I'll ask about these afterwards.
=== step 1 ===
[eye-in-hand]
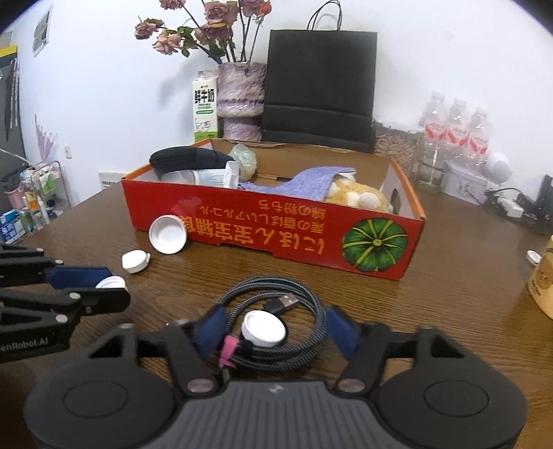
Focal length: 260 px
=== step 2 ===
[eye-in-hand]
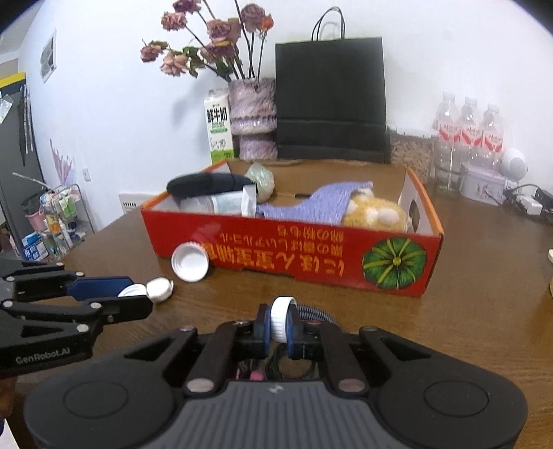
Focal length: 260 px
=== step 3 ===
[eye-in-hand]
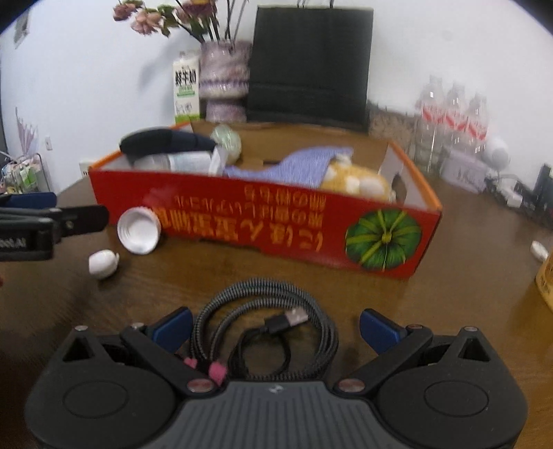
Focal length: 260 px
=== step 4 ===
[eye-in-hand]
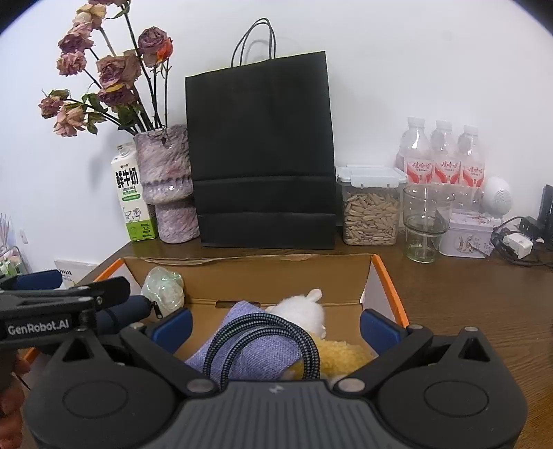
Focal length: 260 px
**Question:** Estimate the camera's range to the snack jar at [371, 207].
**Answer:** That's 0.391 m.

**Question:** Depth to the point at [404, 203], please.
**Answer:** Looks like 0.376 m.

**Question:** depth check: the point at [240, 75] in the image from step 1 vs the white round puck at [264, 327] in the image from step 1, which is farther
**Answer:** The point at [240, 75] in the image from step 1 is deeper.

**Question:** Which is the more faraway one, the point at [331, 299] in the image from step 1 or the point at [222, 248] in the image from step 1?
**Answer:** That's the point at [222, 248] in the image from step 1.

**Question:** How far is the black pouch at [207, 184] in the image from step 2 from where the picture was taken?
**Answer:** I'd say 0.294 m.

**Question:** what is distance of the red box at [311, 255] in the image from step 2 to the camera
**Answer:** Maybe 0.233 m.

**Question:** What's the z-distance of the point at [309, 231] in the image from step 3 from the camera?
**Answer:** Roughly 0.190 m.

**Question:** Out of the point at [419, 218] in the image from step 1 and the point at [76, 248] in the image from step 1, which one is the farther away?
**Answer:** The point at [76, 248] in the image from step 1 sits farther back.

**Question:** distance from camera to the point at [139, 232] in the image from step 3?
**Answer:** It's 0.208 m away.

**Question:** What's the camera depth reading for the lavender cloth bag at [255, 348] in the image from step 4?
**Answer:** Approximately 0.182 m.

